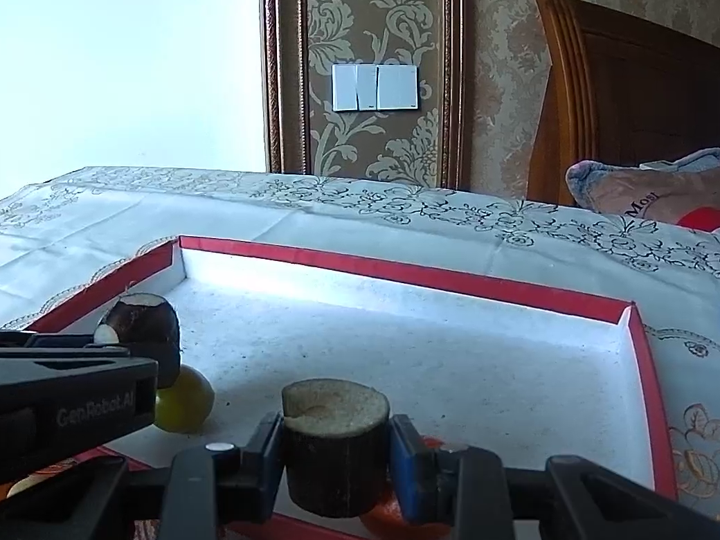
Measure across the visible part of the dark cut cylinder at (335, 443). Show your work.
Real size ≈ 3.8 cm
Edge pixels: (335, 379), (335, 517)
Size in pixels = 517 − 379 = 138 px
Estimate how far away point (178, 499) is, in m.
0.075
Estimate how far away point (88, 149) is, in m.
0.875
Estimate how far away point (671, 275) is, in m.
0.384
